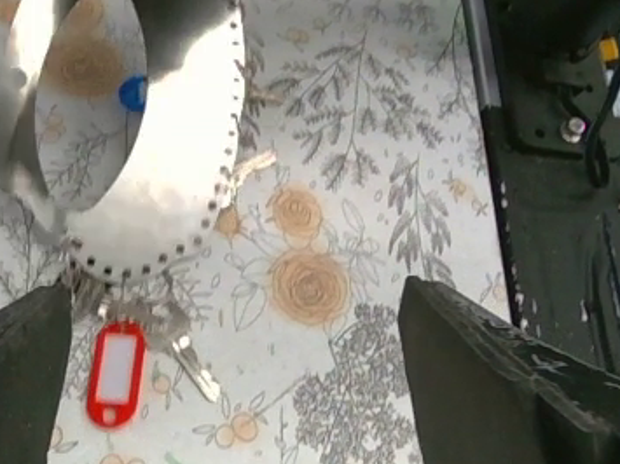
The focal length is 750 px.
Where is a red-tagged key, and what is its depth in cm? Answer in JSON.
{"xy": [114, 382], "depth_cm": 33.4}
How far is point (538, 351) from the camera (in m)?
0.103
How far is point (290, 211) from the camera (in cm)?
39.5
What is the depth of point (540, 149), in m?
0.437
